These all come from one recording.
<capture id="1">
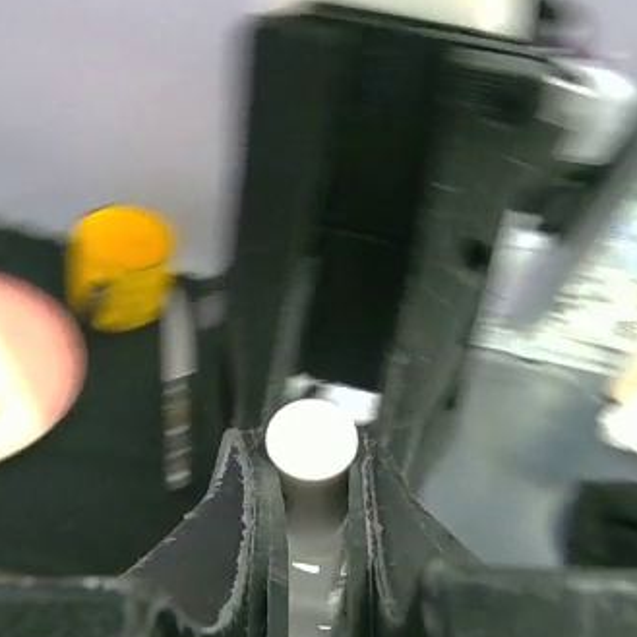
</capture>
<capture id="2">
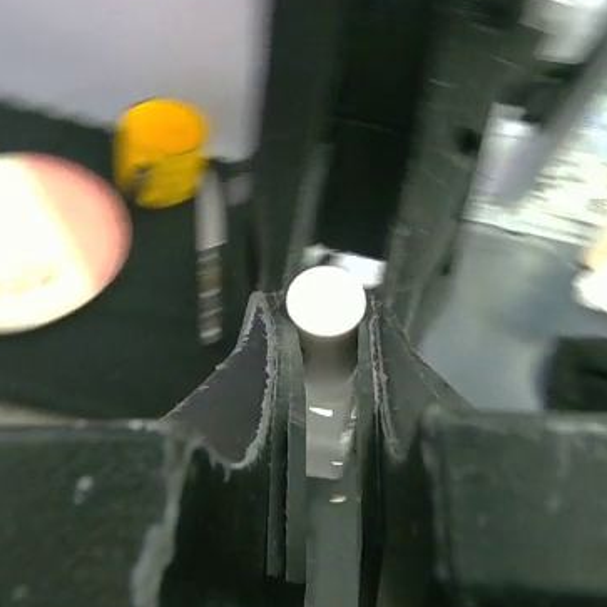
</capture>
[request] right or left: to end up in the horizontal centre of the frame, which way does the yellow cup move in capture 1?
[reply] right
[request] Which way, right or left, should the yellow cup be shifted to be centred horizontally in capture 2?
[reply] right
